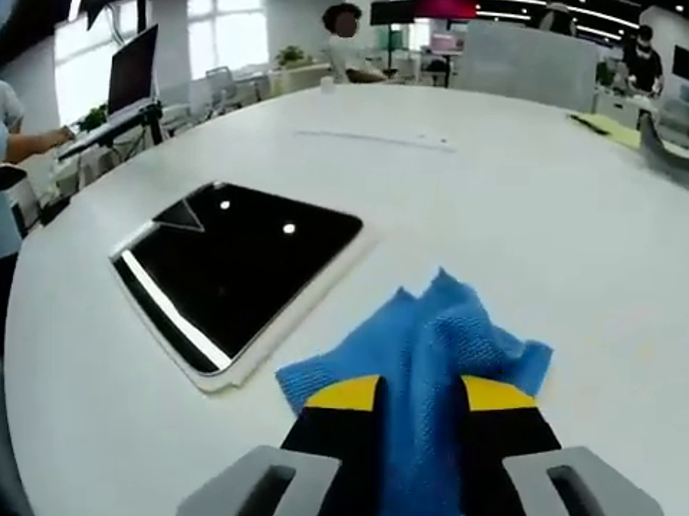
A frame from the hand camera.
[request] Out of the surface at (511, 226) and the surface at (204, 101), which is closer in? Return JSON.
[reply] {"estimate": "surface at (511, 226)"}
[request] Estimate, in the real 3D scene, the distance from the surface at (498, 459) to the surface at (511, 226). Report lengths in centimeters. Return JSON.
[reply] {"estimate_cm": 30.4}
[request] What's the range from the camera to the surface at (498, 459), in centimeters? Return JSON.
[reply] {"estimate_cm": 5.4}
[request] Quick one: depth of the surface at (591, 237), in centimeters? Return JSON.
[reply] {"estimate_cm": 26.6}
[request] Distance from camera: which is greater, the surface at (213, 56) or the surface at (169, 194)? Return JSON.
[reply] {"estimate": "surface at (213, 56)"}
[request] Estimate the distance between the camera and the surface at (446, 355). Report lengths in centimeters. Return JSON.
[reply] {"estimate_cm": 10.9}
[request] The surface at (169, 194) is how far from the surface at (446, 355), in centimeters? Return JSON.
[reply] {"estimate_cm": 55.4}
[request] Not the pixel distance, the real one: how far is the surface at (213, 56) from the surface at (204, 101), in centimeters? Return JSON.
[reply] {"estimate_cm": 81.6}
